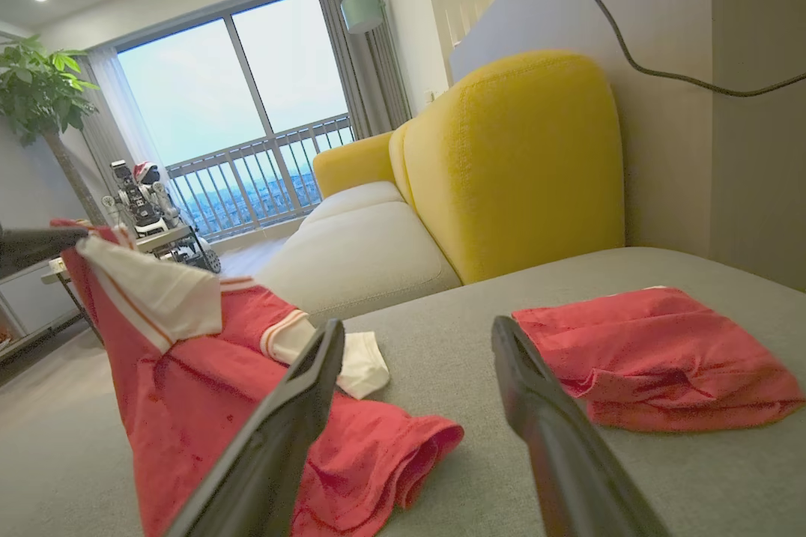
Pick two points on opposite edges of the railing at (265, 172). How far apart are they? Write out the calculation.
Physical size: about 82.3 cm
Opposite edges: (256, 140), (280, 221)
Size in the image = sqrt((280 - 256)^2 + (221 - 140)^2) = 84 px
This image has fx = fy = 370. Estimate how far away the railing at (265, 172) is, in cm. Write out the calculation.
Depth = focal length * physical size / size in the image = 370 * 82.3 / 84 = 362.5 cm
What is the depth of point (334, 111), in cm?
365.6
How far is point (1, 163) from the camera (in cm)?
240.3
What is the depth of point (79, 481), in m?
0.343
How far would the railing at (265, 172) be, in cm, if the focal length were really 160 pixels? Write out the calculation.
Depth = focal length * physical size / size in the image = 160 * 82.3 / 84 = 156.8 cm
